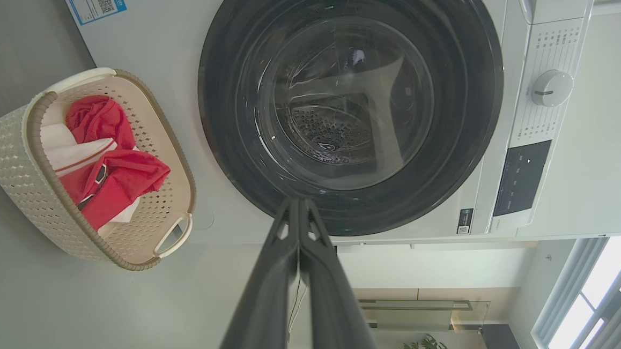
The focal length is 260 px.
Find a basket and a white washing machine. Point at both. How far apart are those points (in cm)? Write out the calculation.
Basket: at (126, 243), depth ≈ 45.1 cm
White washing machine: at (362, 91), depth ≈ 44.6 cm
Gap in the image plane ≈ 48.8 cm
Depth gap = 45.1 - 44.6 = 0.5 cm
Straight-line distance = √(gap in the image plane² + depth gap²) = √(48.8² + 0.5²) = 48.8 cm
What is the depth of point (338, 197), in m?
0.507
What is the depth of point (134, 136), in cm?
44.1
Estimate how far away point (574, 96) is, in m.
0.390
